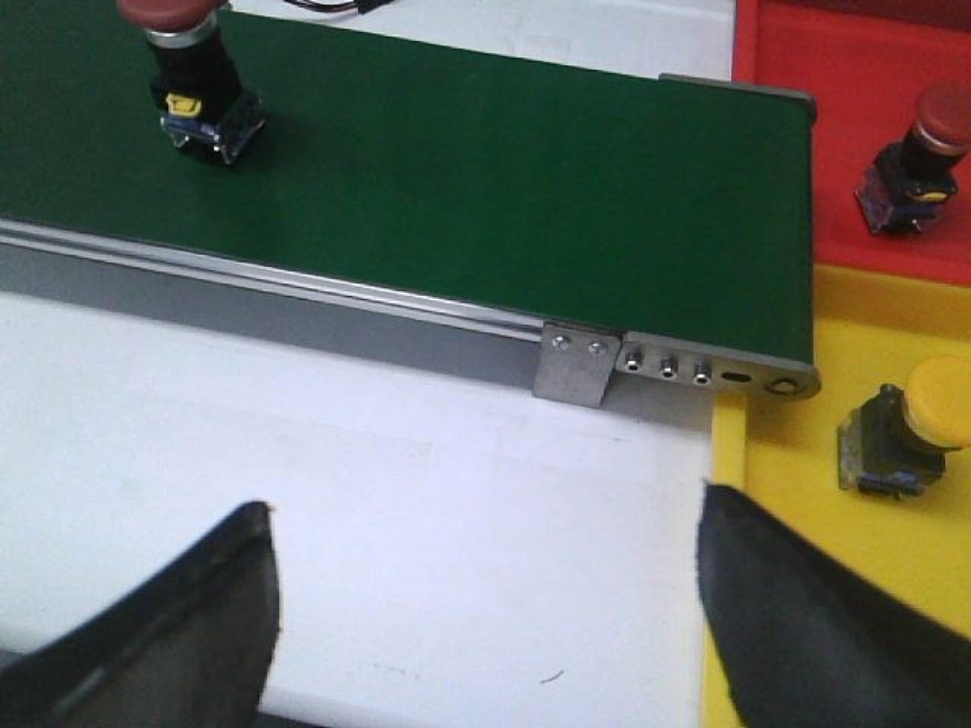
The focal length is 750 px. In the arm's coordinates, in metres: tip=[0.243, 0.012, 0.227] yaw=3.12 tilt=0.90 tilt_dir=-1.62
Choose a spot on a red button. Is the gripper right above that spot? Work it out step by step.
Red button: at (945, 102)
Where the gripper would land: (488, 703)
Gap right in the picture ≈ 0.225 m
Gap up in the picture ≈ 0.251 m
Picture right, in the arm's axes = (cos(yaw), sin(yaw)) = (cos(3.12), sin(3.12)) = (-1.000, 0.022)
Picture up, in the arm's axes = (-sin(yaw), cos(yaw)) = (-0.022, -1.000)
Move = gap right × picture right + gap up × picture up = 0.225 × (-1.000, 0.022) + 0.251 × (-0.022, -1.000) = (-0.231, -0.246) m
New position = tip + move = (0.243, 0.012) + (-0.231, -0.246) = (0.012, -0.234) m
Distance to move = √((-0.231)² + (-0.246)²) = 0.337 m
Lined up (within 0.02 m)? 0.337 ≥ 0.02, so no
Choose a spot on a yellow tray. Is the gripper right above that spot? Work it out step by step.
Yellow tray: at (882, 325)
Where the gripper would land: (488, 703)
Gap right in the picture ≈ 0.206 m
Gap up in the picture ≈ 0.173 m
Picture right, in the arm's axes = (cos(yaw), sin(yaw)) = (cos(3.12), sin(3.12)) = (-1.000, 0.022)
Picture up, in the arm's axes = (-sin(yaw), cos(yaw)) = (-0.022, -1.000)
Move = gap right × picture right + gap up × picture up = 0.206 × (-1.000, 0.022) + 0.173 × (-0.022, -1.000) = (-0.210, -0.168) m
New position = tip + move = (0.243, 0.012) + (-0.210, -0.168) = (0.033, -0.156) m
Distance to move = √((-0.210)² + (-0.168)²) = 0.269 m
Lined up (within 0.02 m)? 0.269 ≥ 0.02, so no
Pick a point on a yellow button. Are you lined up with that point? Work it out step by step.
Yellow button: at (938, 382)
Where the gripper would land: (488, 703)
Gap right in the picture ≈ 0.176 m
Gap up in the picture ≈ 0.103 m
Picture right, in the arm's axes = (cos(yaw), sin(yaw)) = (cos(3.12), sin(3.12)) = (-1.000, 0.022)
Picture up, in the arm's axes = (-sin(yaw), cos(yaw)) = (-0.022, -1.000)
Move = gap right × picture right + gap up × picture up = 0.176 × (-1.000, 0.022) + 0.103 × (-0.022, -1.000) = (-0.178, -0.099) m
New position = tip + move = (0.243, 0.012) + (-0.178, -0.099) = (0.065, -0.087) m
Distance to move = √((-0.178)² + (-0.099)²) = 0.204 m
Lined up (within 0.02 m)? 0.204 ≥ 0.02, so no
